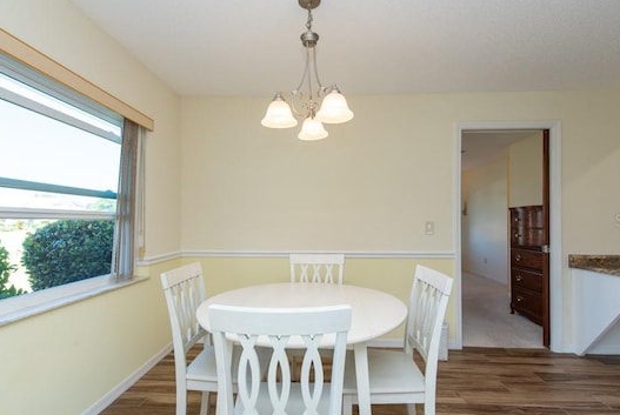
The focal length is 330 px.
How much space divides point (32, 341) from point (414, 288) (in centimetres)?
198

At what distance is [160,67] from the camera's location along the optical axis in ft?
8.27

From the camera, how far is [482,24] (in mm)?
1951

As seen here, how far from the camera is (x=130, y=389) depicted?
2173 mm

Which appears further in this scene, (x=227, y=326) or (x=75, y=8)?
(x=75, y=8)

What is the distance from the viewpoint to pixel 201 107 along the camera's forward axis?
3.11m

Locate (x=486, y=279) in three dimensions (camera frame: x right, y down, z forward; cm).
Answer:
(344, 141, 638)

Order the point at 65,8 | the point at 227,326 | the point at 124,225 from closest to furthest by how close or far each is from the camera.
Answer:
the point at 227,326
the point at 65,8
the point at 124,225

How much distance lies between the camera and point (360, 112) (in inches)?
119

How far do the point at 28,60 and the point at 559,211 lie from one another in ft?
12.4

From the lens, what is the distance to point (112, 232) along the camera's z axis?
2.26 meters

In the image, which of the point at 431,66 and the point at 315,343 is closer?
the point at 315,343

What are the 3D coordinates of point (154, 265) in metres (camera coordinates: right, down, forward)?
(-1.23, 0.46, 2.58)

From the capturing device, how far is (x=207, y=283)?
306 cm

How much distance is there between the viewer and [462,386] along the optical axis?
2.25 metres

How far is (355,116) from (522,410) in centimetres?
248

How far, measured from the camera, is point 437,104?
3002 mm

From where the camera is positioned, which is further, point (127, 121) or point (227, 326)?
point (127, 121)

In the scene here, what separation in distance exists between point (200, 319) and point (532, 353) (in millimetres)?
2866

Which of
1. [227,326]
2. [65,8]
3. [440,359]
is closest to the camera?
[227,326]

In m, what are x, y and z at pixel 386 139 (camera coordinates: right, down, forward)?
(0.70, -0.62, 3.03)

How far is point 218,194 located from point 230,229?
35 centimetres

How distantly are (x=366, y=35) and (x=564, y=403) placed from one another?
2.62 metres
